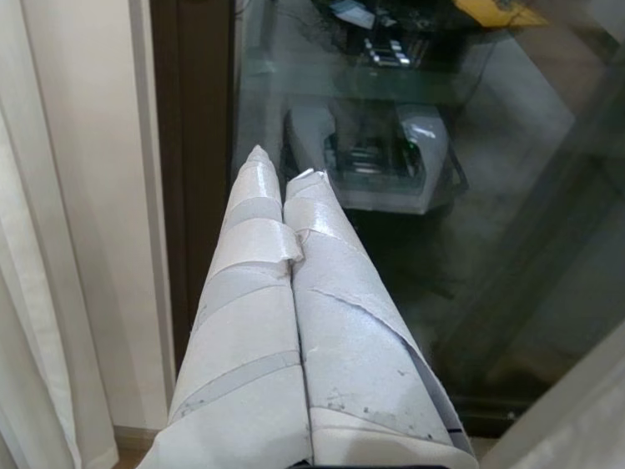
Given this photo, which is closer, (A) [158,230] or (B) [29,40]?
(B) [29,40]

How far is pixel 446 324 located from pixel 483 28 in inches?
23.47

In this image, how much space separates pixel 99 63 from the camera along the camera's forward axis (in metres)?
0.587

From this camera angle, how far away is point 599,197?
906 millimetres

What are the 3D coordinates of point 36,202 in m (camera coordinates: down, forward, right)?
(-0.039, 0.626, -0.342)

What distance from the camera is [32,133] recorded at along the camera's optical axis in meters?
0.577

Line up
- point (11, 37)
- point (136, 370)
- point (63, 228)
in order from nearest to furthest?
point (11, 37)
point (63, 228)
point (136, 370)

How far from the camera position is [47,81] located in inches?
23.42

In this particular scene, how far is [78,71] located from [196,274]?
0.441 metres

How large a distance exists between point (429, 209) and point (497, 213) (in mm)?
110

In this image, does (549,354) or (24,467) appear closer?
(24,467)

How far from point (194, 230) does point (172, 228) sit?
0.036 m

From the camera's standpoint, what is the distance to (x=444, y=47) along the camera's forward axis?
72.4 centimetres

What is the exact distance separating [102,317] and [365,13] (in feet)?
2.058

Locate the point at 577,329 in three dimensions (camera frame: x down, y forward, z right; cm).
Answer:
(18.7, 113.7, 51.4)

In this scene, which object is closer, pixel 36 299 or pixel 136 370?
pixel 36 299

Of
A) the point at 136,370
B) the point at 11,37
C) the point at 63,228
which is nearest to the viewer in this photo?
the point at 11,37

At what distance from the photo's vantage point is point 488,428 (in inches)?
54.42

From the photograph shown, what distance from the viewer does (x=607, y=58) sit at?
74.9 cm

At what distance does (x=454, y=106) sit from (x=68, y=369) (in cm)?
68.3

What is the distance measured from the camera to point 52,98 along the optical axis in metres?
0.610

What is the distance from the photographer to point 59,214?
0.678 metres

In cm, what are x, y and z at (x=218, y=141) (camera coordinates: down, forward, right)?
(-13.3, 76.5, -13.7)
